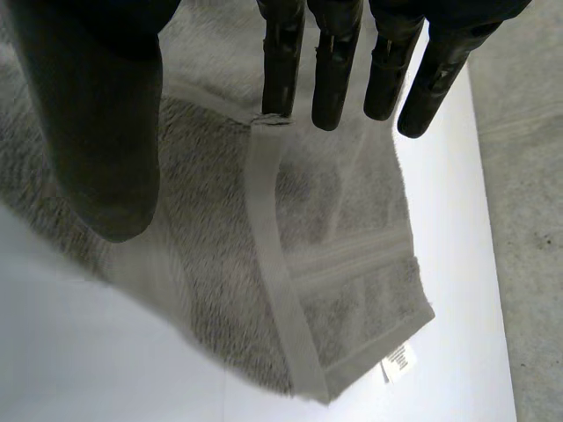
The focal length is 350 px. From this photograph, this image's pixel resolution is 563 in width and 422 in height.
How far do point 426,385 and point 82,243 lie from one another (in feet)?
1.110

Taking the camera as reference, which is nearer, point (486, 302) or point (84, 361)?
point (84, 361)

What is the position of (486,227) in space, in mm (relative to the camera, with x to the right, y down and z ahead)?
(352, 32, 583)

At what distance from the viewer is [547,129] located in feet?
1.847

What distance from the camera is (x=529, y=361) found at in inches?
20.92

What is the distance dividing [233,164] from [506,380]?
566 mm

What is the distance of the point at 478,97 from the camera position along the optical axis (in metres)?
0.651

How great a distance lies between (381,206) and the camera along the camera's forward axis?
0.327 meters

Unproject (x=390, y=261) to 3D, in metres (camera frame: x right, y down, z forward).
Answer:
(0.104, 0.050, 0.324)

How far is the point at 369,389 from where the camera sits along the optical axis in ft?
0.914

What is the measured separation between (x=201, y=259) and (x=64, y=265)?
6.6 cm

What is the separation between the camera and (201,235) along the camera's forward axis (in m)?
0.194

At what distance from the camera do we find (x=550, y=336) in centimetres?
51.9

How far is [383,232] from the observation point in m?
0.323

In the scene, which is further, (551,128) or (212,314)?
(551,128)

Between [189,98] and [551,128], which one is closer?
[189,98]

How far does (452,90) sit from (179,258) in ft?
1.892

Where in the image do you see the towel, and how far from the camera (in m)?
(334, 255), 0.267 m

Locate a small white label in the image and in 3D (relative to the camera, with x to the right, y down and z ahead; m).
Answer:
(400, 360), at (0.112, 0.140, 0.316)
